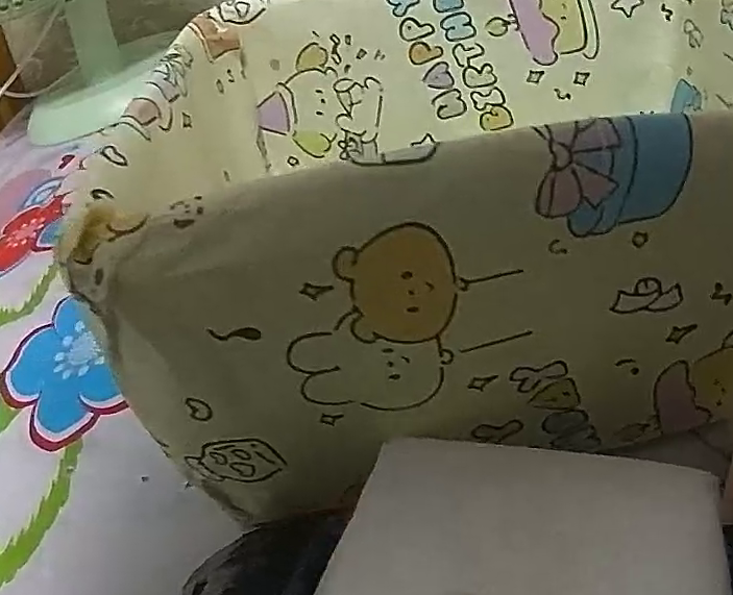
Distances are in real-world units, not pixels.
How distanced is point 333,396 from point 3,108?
0.608 m

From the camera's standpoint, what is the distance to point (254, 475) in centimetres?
14.1

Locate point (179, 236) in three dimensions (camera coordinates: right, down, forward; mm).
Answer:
(-30, -10, 99)

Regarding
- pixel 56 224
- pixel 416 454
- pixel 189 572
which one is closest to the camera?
pixel 416 454

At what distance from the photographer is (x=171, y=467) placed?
0.191m

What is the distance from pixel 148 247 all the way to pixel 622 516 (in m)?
0.089

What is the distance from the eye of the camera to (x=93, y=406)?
0.720 ft

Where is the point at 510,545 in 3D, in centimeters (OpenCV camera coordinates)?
(2.1, 3.8, 9.1)

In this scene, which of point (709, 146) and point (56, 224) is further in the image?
point (56, 224)

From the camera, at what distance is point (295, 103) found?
237mm

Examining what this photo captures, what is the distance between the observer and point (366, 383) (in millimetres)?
122

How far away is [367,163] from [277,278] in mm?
23

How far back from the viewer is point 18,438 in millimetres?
216

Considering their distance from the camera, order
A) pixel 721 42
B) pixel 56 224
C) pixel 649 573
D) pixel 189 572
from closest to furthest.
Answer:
pixel 649 573 → pixel 189 572 → pixel 721 42 → pixel 56 224

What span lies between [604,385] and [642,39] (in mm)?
162

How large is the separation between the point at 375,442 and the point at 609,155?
0.250 feet

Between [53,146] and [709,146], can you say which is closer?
[709,146]

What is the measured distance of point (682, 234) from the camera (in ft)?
0.354

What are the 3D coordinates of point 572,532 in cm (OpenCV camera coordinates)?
(3.1, 3.7, 9.2)

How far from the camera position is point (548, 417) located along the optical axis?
5.50 inches

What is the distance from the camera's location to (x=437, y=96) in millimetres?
237

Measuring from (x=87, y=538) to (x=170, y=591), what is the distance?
39 mm

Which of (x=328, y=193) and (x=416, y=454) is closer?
(x=328, y=193)
